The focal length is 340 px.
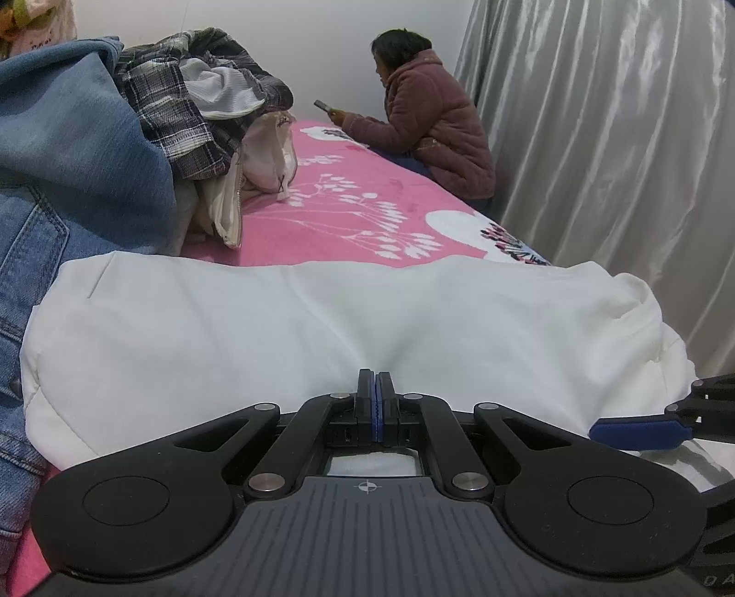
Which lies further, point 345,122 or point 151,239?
point 345,122

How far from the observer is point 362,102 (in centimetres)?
137.8

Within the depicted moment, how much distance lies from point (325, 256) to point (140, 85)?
0.629 ft

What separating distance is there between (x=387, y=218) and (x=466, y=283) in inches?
5.93

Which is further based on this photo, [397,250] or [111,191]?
[397,250]

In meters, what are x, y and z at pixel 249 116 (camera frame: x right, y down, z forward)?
(-0.102, -0.160, 0.253)

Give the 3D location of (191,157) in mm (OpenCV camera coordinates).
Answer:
(-114, -95, 189)

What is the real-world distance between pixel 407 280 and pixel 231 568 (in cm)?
17.3

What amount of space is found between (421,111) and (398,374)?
1.071 meters

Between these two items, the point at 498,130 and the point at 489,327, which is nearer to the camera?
the point at 489,327

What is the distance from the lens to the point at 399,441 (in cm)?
9.9

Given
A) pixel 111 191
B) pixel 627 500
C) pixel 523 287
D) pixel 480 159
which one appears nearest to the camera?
pixel 627 500

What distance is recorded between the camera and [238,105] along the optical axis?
0.240 meters

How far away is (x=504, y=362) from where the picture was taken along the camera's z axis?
17.1cm

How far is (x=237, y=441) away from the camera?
72mm

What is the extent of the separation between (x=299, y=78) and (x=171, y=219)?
4.713 feet

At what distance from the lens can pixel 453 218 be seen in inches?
14.71

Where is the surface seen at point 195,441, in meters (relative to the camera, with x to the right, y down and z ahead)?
(-0.042, 0.033, 0.071)

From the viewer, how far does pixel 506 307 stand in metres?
0.196

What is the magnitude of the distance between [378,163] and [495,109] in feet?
3.314

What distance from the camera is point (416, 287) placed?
0.633 feet

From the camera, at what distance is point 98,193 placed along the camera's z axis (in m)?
0.142

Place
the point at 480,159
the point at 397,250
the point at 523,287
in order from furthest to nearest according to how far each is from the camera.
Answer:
the point at 480,159, the point at 397,250, the point at 523,287
